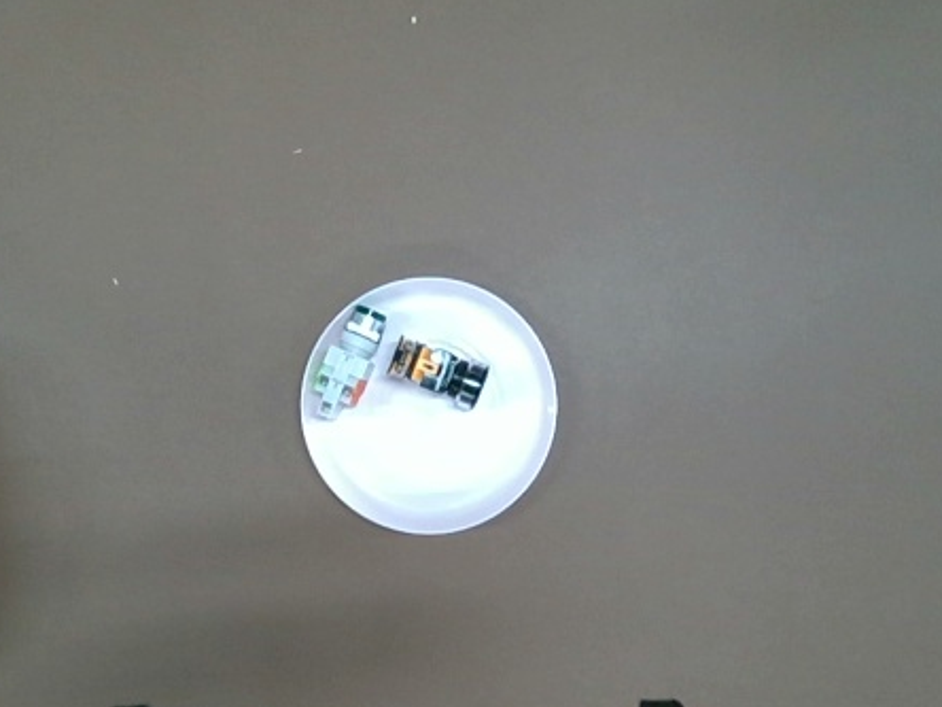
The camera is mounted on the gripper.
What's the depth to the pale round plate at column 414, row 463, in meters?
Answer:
0.604m
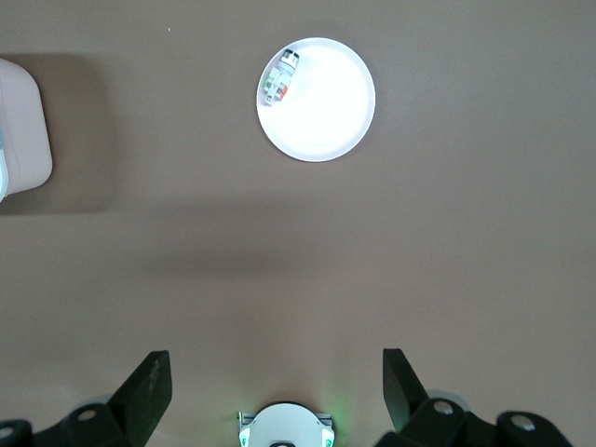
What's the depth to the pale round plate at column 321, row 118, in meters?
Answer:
0.575m
